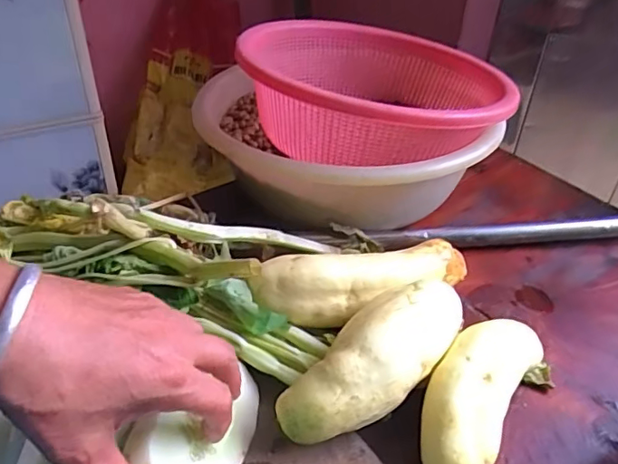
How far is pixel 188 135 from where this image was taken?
4.421 feet

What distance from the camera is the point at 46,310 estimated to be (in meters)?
0.235

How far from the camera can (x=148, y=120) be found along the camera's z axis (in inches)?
52.83

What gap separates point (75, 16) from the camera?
3.949 feet

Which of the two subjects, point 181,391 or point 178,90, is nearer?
point 181,391

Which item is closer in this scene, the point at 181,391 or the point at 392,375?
the point at 181,391

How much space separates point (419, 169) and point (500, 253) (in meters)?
0.146

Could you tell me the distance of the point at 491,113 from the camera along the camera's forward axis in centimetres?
47.7

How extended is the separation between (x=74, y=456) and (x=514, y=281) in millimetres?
405

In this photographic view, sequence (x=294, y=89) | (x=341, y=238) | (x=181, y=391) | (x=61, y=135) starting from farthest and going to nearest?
(x=61, y=135)
(x=341, y=238)
(x=294, y=89)
(x=181, y=391)

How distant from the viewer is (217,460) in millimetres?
328

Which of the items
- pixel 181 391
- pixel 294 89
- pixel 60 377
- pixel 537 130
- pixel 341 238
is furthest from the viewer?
pixel 537 130

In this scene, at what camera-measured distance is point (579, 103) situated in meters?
0.870

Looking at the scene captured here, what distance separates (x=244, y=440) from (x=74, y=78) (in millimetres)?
1249

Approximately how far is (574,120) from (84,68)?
43.95 inches

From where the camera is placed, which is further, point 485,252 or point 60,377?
point 485,252

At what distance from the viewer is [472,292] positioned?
49.2cm

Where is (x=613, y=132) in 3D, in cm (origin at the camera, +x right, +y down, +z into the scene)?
(48.5, -15.8, 85.6)

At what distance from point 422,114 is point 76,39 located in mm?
1094

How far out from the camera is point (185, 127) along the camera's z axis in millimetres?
1346

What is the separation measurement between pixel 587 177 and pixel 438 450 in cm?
72.7

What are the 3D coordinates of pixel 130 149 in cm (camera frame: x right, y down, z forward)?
(-46.0, -21.1, 138.0)

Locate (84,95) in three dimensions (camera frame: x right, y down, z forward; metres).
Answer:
(-0.581, -0.353, 1.390)
